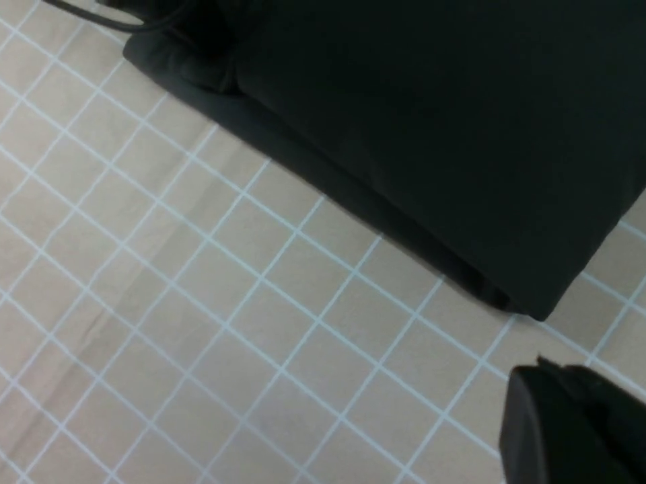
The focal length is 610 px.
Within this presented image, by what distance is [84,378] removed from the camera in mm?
405

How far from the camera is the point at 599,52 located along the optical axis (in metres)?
0.397

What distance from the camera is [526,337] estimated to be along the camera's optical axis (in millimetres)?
362

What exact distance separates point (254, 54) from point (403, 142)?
0.124 metres

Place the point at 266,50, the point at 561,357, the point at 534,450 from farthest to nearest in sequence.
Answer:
the point at 266,50
the point at 561,357
the point at 534,450

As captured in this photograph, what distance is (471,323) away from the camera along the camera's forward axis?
0.370 metres

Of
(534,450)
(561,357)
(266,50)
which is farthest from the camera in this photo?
(266,50)

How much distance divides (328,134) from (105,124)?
170mm

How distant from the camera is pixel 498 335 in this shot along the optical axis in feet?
1.198

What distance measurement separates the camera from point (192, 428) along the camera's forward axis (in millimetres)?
384

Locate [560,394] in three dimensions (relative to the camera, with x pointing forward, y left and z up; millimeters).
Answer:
(96, -37, -24)

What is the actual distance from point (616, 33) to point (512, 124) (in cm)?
9.3

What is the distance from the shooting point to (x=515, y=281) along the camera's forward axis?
354 mm

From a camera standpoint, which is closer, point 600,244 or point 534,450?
point 534,450

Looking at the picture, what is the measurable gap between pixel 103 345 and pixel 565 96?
34.3cm

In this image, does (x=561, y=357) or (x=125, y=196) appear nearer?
(x=561, y=357)

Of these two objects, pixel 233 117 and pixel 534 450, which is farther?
pixel 233 117

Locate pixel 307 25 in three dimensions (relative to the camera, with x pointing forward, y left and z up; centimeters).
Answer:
(42.9, 1.0, 15.0)

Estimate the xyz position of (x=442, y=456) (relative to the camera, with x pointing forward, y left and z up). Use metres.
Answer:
(0.353, -0.069, -0.125)

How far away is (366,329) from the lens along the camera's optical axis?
380 mm

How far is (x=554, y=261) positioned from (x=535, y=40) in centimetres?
15.3

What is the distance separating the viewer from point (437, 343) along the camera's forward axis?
1.214 feet

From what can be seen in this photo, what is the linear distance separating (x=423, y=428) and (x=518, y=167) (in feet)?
0.558
